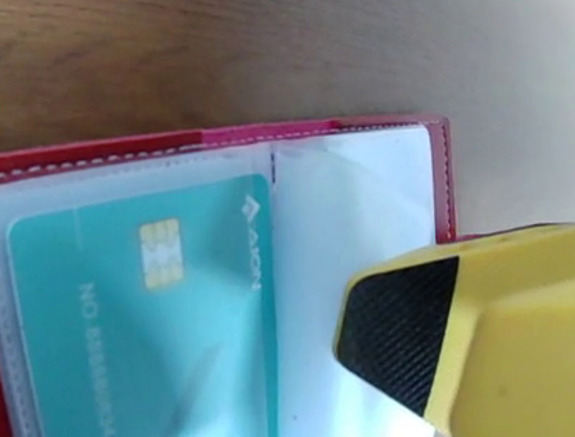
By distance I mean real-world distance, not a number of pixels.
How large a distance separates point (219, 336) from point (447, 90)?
0.12 m

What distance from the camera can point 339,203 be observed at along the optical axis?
11.5 centimetres

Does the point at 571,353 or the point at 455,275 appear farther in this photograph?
the point at 455,275

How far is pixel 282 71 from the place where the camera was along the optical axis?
0.417 feet

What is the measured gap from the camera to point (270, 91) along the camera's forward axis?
12.5cm

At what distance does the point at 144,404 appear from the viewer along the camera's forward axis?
9.7cm

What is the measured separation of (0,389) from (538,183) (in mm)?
250

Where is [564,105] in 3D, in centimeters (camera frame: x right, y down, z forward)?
(16.1, -6.4, 29.7)

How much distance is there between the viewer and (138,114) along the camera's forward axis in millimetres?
101

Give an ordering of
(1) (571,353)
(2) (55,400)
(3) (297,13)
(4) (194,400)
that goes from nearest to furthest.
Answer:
1. (1) (571,353)
2. (2) (55,400)
3. (4) (194,400)
4. (3) (297,13)

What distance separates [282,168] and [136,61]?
3.5 cm

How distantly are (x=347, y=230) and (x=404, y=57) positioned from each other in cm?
7.3

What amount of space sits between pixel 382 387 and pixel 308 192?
0.04 m

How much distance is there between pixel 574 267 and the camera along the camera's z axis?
10.2 cm

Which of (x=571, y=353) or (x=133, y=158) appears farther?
(x=133, y=158)

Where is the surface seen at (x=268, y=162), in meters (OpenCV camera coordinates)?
(-0.004, -0.011, 0.115)

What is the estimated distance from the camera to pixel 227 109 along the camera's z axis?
4.58 inches

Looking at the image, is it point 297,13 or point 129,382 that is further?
point 297,13

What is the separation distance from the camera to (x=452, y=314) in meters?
0.10

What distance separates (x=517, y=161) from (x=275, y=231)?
0.16 meters

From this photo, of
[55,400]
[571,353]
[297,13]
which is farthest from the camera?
[297,13]

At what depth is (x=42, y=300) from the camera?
82 mm

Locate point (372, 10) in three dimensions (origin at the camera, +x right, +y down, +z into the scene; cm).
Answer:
(2.5, -5.7, 15.2)
